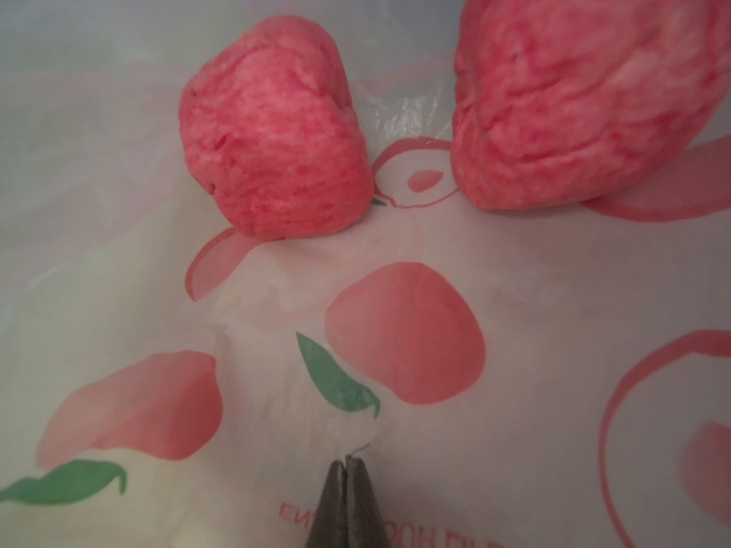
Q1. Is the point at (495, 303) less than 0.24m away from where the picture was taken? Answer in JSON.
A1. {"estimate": true}

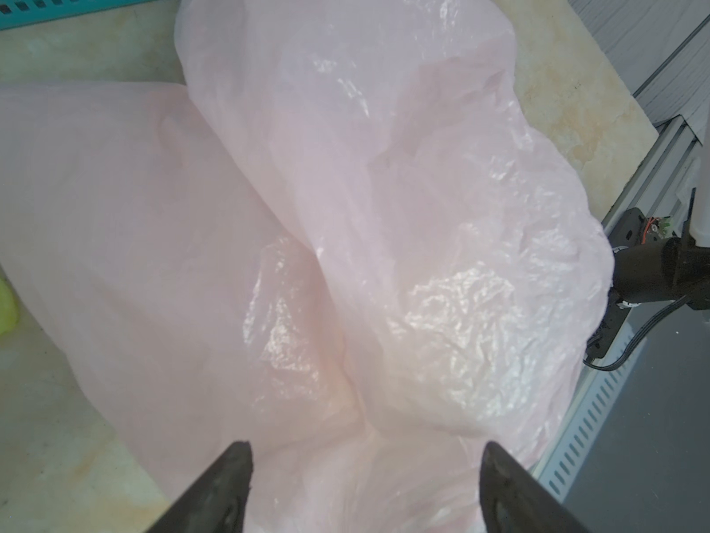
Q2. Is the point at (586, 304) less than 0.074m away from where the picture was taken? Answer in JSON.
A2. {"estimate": false}

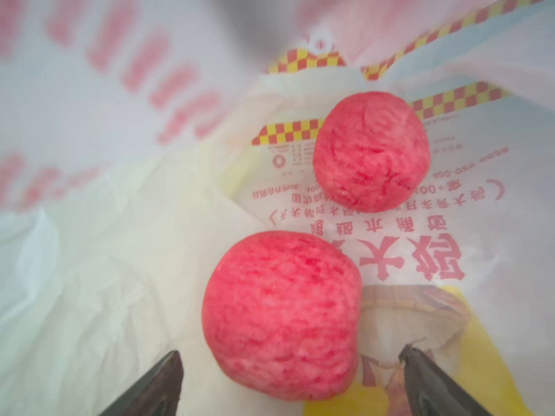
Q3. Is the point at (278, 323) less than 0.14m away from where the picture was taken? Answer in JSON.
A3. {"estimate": true}

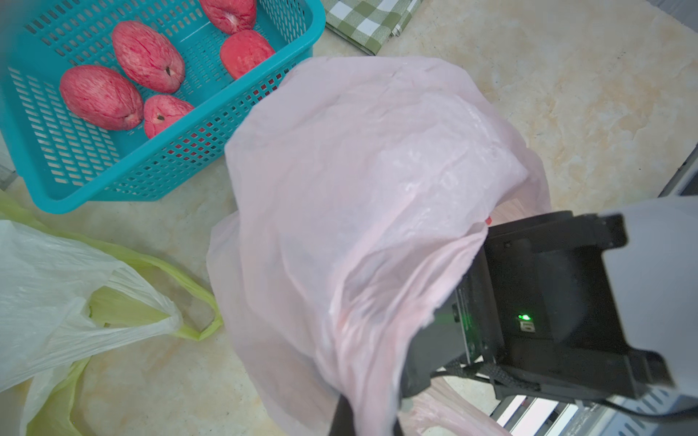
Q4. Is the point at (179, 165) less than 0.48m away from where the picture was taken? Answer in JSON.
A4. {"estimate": true}

